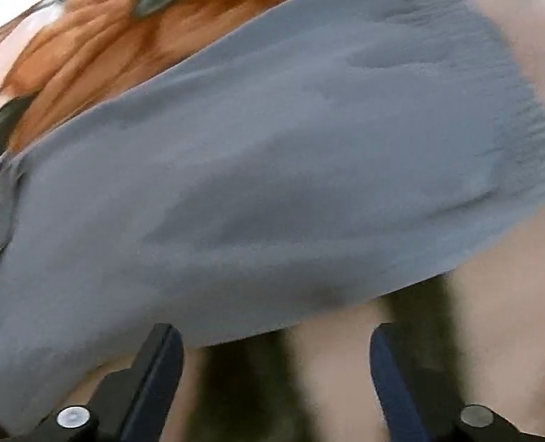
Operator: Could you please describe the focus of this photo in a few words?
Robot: Soft and rather blurry
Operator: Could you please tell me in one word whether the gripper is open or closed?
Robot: Open
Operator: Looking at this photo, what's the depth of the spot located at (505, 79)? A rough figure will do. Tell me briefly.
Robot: Close to 146 millimetres.
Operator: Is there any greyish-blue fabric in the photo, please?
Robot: Yes, there is greyish-blue fabric in the photo.
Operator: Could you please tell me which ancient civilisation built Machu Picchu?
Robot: Machu Picchu was built by the Inca civilisation.
